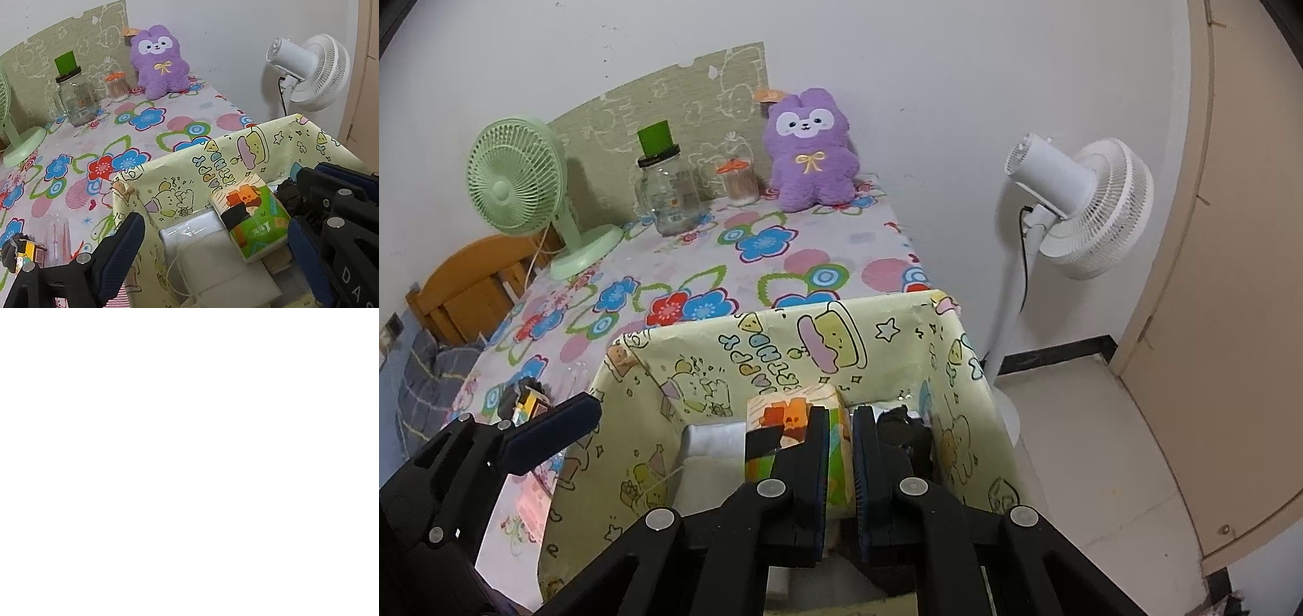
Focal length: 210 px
Estimate the distance from the camera to the box at column 199, row 159.
(1) 40.5 cm
(2) 18.4 cm
(3) 8.4 cm

(2) 18.4 cm

In this image, which is closer: the spot at pixel column 108, row 78 or the spot at pixel column 103, row 172?
(1) the spot at pixel column 108, row 78
(2) the spot at pixel column 103, row 172

(2) the spot at pixel column 103, row 172

Can you tell how far the spot at pixel column 50, row 72 is from the camera?
(1) 24.6 cm
(2) 50.8 cm

(2) 50.8 cm

What's the camera's distance to the spot at pixel column 258, row 67?
(1) 73.5 cm
(2) 146.8 cm

(1) 73.5 cm

Work out how far the spot at pixel column 338, row 117 is from the camera's viewpoint.
(1) 22.1 cm
(2) 101.4 cm
(3) 47.3 cm

(2) 101.4 cm

